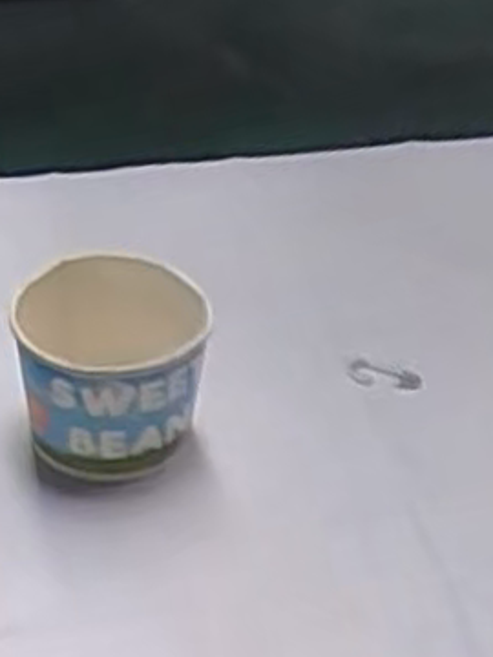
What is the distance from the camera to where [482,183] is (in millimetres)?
828

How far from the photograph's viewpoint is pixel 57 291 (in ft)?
2.006

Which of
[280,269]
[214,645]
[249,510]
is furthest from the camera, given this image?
[280,269]

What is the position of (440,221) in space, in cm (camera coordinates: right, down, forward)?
(11.6, -6.4, 78.7)

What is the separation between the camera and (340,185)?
81.4 centimetres

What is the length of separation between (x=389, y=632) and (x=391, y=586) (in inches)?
0.99

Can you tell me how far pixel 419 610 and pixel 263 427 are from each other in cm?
13.0

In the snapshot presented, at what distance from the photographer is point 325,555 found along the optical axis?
58.2 cm

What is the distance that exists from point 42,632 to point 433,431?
8.86 inches

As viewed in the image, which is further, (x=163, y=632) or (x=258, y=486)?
(x=258, y=486)

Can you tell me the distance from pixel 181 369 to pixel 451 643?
167 millimetres

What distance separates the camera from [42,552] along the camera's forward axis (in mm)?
579

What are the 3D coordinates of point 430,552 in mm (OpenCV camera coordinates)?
(83, 102, 587)

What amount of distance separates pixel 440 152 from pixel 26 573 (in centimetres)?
44.2

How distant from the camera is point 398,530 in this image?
597 mm

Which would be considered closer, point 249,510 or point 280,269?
point 249,510

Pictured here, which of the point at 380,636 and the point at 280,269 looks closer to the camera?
the point at 380,636

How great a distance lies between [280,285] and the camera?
726mm

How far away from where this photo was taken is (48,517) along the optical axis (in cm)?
59.3

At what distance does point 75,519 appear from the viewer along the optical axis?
59.3 cm

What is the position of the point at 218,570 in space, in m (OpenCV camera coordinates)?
(-0.013, 0.109, 0.572)

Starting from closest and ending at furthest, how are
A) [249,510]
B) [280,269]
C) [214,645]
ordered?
[214,645] < [249,510] < [280,269]

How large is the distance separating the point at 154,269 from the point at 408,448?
0.153 meters
